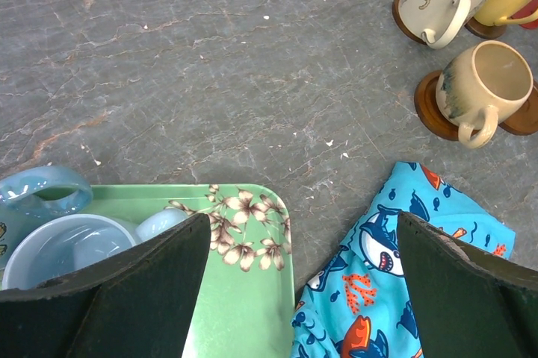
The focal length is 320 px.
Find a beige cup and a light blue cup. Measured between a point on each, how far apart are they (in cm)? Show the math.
Beige cup: at (480, 89), depth ≈ 36.8 cm
Light blue cup: at (80, 239), depth ≈ 31.0 cm
Offset in the image plane ≈ 44.9 cm
Depth offset = 36.8 - 31.0 = 5.8 cm
Straight-line distance = √(offset in the image plane² + depth offset²) = √(44.9² + 5.8²) = 45.3 cm
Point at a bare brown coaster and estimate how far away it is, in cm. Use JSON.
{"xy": [526, 122], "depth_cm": 48.2}
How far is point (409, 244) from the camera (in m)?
0.129
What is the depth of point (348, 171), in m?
0.407
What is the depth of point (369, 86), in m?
0.451
